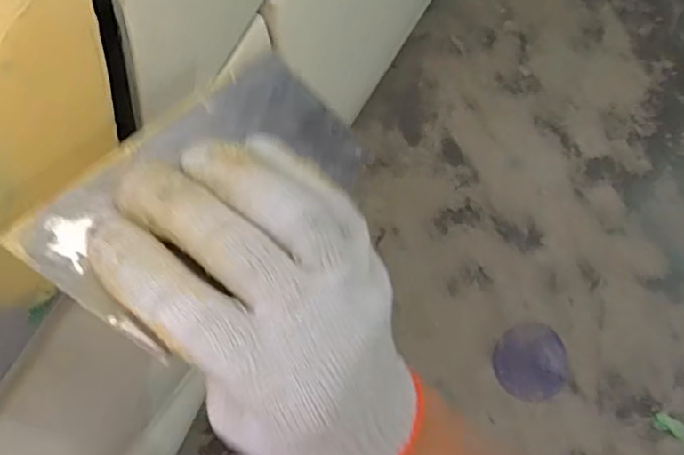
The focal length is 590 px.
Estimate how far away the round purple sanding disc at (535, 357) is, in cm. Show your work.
Edge pixels: (530, 322), (530, 401)
Real size ≈ 15.3 cm
Apparent size = 401 − 322 = 79 px
Distance from the camera = focal length × real size / apparent size = 590 × 15.3 / 79 = 114.3 cm
